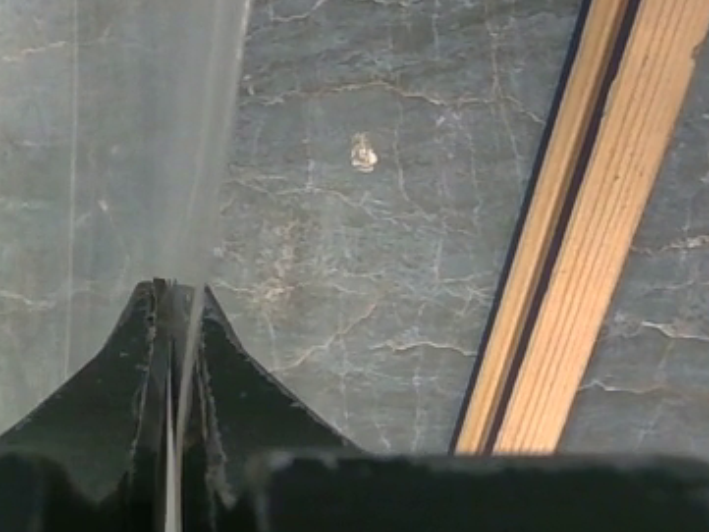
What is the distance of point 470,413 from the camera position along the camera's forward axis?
257 millimetres

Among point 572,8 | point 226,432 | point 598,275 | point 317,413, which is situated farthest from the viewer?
point 317,413

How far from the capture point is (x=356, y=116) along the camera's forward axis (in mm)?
217

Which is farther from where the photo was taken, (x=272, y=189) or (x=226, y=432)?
(x=272, y=189)

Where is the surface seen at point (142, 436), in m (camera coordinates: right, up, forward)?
(-0.020, -0.016, 0.080)

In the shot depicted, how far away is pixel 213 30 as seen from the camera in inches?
8.10

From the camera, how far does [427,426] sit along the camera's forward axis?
260 mm

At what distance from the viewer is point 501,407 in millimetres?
255

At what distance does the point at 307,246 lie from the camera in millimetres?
234

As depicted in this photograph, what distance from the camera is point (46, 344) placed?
0.248m

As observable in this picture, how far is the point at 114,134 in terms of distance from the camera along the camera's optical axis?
218 millimetres

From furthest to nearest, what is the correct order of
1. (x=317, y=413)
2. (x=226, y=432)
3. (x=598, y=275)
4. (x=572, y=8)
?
(x=317, y=413), (x=598, y=275), (x=572, y=8), (x=226, y=432)

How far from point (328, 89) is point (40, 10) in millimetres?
76

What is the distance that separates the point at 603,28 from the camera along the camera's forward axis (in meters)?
0.206

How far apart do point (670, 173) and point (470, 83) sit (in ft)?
0.177

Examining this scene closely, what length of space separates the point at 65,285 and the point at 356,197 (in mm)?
88

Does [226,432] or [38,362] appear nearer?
[226,432]

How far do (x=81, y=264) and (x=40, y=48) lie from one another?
63 millimetres

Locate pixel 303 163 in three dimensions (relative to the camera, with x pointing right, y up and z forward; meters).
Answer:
(-0.014, 0.027, 0.222)

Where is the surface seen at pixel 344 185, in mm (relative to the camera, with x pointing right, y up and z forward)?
(-3, 21, 225)

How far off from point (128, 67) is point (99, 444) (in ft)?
0.504

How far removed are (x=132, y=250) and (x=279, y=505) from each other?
8.24 inches

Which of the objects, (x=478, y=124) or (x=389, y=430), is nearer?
(x=478, y=124)
